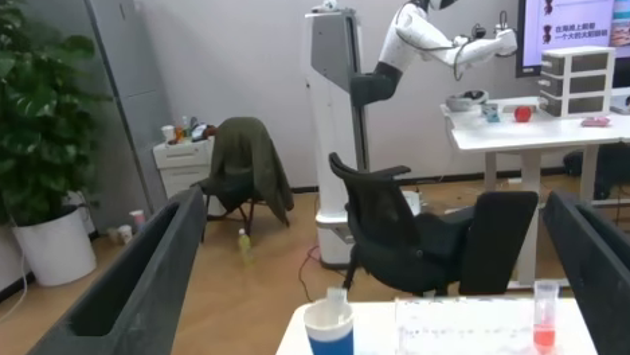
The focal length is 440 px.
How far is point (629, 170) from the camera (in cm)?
298.0
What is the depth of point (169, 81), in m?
3.537
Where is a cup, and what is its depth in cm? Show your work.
Position in the image: (328, 316)
Endpoints: (308, 335), (352, 335)
Span in pixels = 352 - 308 = 44 px
Real span ≈ 6.3 cm
Distance from the camera = focal length * real span / span in pixels = 440 * 6.3 / 44 = 63.0 cm
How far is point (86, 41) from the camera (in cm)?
258.5
